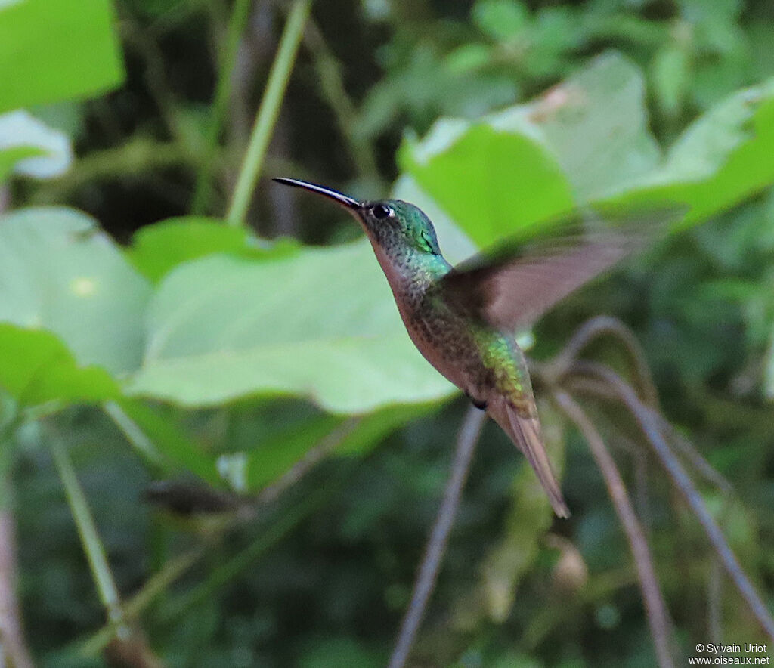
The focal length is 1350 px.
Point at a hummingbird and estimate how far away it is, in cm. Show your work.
Pixel: (481, 305)
Edge pixels: (283, 178), (568, 515)
Size in pixels = √((568 − 283)² + (515 − 178)²) = 441 px
Physical size ≈ 9.3 cm
Depth = focal length × physical size ÷ size in pixels = 1350 × 9.3 ÷ 441 = 28.5 cm
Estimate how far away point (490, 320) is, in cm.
29.4
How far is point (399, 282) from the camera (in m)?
0.27
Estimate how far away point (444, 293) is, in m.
0.29
